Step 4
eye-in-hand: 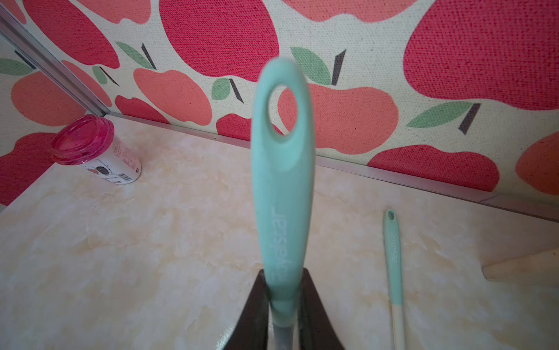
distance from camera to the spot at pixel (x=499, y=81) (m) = 0.206
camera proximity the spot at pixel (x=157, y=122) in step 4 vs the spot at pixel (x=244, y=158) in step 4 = spot at pixel (x=244, y=158) in step 4
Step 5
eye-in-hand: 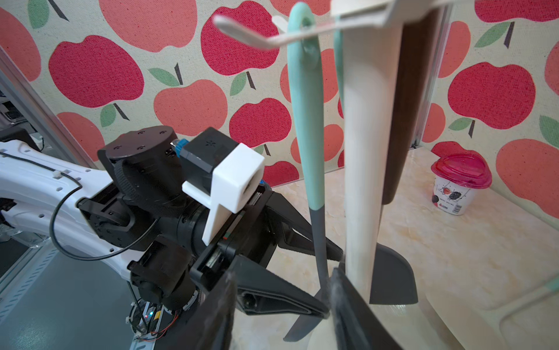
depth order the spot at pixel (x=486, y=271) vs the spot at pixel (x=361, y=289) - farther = spot at pixel (x=486, y=271)
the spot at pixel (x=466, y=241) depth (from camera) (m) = 0.400
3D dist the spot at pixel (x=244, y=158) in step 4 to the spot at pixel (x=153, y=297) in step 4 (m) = 0.246
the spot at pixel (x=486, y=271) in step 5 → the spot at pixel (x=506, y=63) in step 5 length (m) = 0.418
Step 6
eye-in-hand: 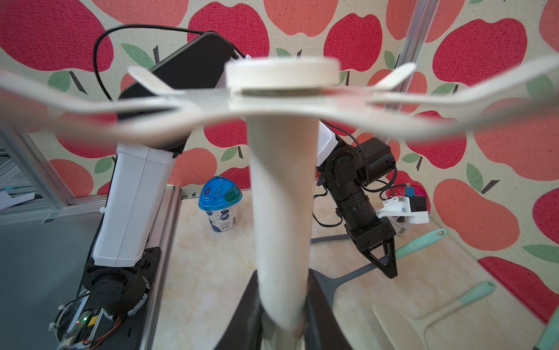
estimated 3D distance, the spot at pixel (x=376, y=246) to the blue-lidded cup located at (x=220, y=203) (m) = 0.328
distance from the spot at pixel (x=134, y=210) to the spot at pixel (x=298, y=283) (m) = 0.284
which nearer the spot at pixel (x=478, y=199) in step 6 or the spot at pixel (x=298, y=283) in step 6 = spot at pixel (x=298, y=283) in step 6
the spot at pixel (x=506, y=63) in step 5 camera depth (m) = 0.432
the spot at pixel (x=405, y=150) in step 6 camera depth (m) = 0.669
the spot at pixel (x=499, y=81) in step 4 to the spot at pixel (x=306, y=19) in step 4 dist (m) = 0.215
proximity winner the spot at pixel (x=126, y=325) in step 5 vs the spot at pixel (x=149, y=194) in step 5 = spot at pixel (x=149, y=194) in step 5
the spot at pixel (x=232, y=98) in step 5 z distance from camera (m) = 0.537
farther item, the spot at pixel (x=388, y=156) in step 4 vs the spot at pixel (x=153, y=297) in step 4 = spot at pixel (x=388, y=156) in step 4
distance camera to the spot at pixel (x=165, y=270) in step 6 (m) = 0.424
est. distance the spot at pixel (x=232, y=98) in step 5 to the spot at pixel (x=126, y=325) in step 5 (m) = 0.525
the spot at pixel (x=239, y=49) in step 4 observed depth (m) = 0.280
